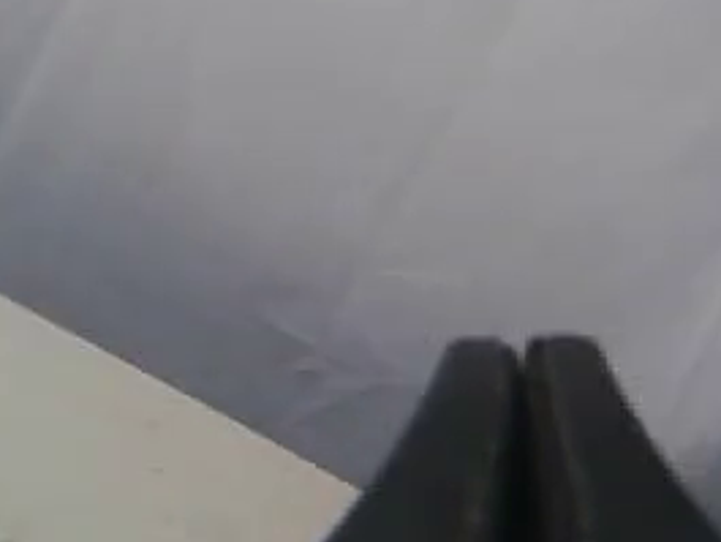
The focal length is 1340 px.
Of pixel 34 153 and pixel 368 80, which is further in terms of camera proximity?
pixel 34 153

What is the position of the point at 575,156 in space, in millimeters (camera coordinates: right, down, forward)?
(130, -68, 810)

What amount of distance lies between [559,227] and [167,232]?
0.816ft

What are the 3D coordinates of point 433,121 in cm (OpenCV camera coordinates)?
(4.4, -9.1, 81.8)

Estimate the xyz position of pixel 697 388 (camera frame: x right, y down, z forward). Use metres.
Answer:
(0.213, 0.075, 0.847)

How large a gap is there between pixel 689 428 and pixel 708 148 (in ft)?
0.605

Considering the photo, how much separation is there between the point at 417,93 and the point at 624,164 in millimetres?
134

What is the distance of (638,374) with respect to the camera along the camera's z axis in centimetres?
85.1

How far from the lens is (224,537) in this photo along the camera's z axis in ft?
2.245

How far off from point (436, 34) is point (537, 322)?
19.4 centimetres

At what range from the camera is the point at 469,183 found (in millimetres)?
829

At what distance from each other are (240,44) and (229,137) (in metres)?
0.060

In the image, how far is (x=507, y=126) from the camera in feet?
2.661

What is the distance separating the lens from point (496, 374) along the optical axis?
4.27 inches

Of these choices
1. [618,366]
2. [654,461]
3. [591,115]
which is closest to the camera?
[654,461]

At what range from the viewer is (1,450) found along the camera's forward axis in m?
0.662

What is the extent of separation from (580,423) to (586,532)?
1.5cm

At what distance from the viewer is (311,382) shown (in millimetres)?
893

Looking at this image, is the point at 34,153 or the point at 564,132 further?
the point at 34,153

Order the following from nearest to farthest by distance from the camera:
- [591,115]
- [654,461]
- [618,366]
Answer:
[654,461] → [591,115] → [618,366]

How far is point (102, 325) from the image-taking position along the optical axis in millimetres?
909

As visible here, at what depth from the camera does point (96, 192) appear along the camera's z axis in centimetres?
87.9

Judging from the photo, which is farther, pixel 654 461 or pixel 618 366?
pixel 618 366
